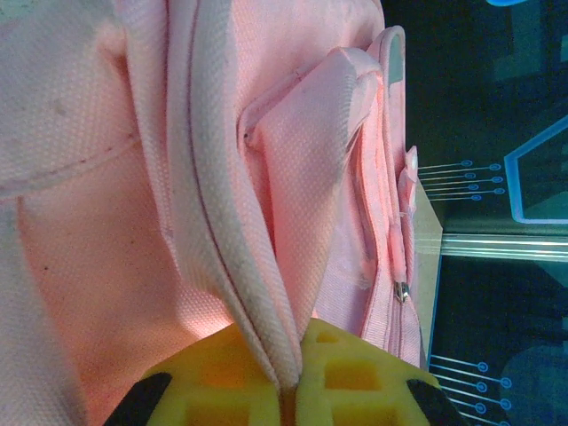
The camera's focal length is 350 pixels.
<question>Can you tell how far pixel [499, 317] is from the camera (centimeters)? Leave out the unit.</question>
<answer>69.8</answer>
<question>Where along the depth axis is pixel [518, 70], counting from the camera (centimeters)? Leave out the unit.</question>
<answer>40.5</answer>
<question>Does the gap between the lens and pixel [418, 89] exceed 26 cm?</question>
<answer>Yes.</answer>
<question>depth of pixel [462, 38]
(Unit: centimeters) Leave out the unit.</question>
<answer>39.1</answer>
